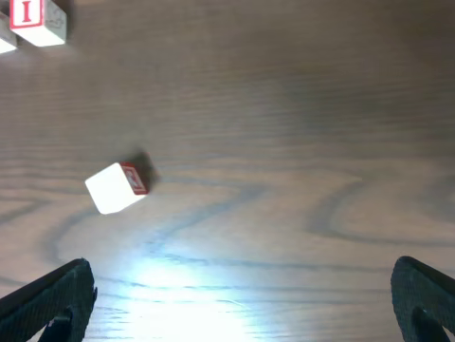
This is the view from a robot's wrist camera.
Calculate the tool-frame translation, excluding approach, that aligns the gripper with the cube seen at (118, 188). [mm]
Left 94 millimetres / down 41 millimetres.

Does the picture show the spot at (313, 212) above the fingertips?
Yes.

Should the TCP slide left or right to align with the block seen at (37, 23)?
Left.

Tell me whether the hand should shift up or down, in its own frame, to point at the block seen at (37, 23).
Up.

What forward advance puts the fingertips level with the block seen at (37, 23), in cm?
20.7 centimetres.

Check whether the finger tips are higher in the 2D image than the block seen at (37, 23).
No.

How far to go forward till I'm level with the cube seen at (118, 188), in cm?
13.8 centimetres.

